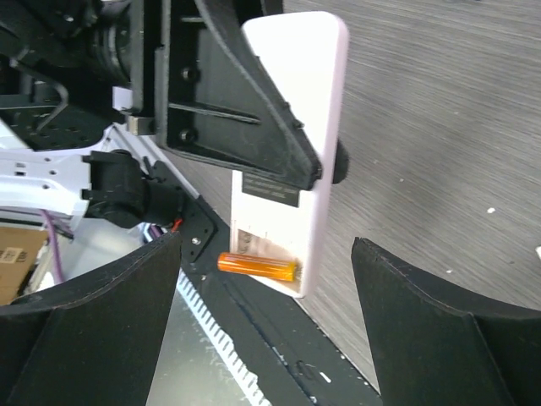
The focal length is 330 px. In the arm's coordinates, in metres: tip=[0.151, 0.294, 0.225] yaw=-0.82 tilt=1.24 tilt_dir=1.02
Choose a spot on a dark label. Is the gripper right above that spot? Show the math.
Dark label: at (258, 186)
Where the gripper would land: (289, 247)
Offset right in the picture ≈ -0.009 m
Offset up in the picture ≈ 0.030 m
Picture right, in the arm's axes = (cos(yaw), sin(yaw)) = (cos(-0.82), sin(-0.82)) = (0.682, -0.731)
Picture up, in the arm's axes = (-sin(yaw), cos(yaw)) = (0.731, 0.682)
Move = offset right × picture right + offset up × picture up = -0.009 × (0.682, -0.731) + 0.030 × (0.731, 0.682) = (0.016, 0.027) m
Target = tip + move = (0.151, 0.294) + (0.016, 0.027) = (0.167, 0.321) m
Distance to move = √(0.016² + 0.027²) = 0.031 m
Lined up (within 0.02 m)? 0.031 ≥ 0.02, so no
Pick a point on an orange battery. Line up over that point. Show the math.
Orange battery: at (279, 270)
Where the gripper would land: (289, 247)
Offset right in the picture ≈ -0.008 m
Offset up in the picture ≈ -0.010 m
Picture right, in the arm's axes = (cos(yaw), sin(yaw)) = (cos(-0.82), sin(-0.82)) = (0.682, -0.731)
Picture up, in the arm's axes = (-sin(yaw), cos(yaw)) = (0.731, 0.682)
Move = offset right × picture right + offset up × picture up = -0.008 × (0.682, -0.731) + (-0.010) × (0.731, 0.682) = (-0.013, -0.001) m
Target = tip + move = (0.151, 0.294) + (-0.013, -0.001) = (0.138, 0.293) m
Distance to move = √((-0.013)² + (-0.001)²) = 0.013 m
Lined up to begin with (within 0.02 m)? 0.013 < 0.02, so yes
